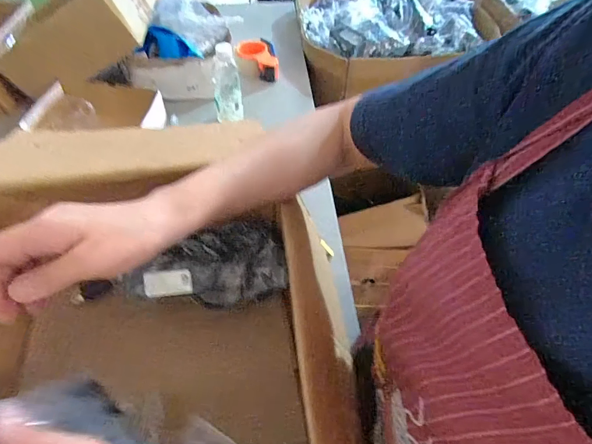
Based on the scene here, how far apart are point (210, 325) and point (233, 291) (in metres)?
0.077

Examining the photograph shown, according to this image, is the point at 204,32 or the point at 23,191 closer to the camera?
the point at 23,191

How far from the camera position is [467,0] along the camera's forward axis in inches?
42.76

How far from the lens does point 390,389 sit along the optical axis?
12.02 inches

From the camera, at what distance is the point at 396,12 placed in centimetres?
102.8

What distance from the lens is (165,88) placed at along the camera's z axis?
82.7cm

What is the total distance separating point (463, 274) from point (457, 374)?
0.063 m

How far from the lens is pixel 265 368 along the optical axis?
1.706 ft

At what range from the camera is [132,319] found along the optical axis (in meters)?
0.482

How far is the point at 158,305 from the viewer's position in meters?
0.496

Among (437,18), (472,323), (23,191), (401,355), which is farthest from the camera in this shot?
(437,18)

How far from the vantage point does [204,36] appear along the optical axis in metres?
0.865

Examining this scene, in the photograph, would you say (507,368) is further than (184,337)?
No

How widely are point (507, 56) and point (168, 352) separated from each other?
0.498 metres

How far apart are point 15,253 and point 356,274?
945 millimetres

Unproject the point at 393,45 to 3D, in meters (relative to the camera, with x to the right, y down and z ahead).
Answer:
(0.243, -0.448, 0.940)

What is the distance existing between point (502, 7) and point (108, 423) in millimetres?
1358

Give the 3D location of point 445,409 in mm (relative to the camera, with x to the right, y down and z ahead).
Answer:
(96, 121, 242)

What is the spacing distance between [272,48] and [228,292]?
2.240ft

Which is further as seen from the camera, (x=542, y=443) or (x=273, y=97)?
(x=273, y=97)

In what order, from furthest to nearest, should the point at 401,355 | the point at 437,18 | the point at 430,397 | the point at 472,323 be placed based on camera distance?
the point at 437,18, the point at 401,355, the point at 430,397, the point at 472,323

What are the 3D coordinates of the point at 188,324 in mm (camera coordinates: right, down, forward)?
(-156, 148, 509)

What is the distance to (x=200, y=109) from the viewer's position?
83.3cm
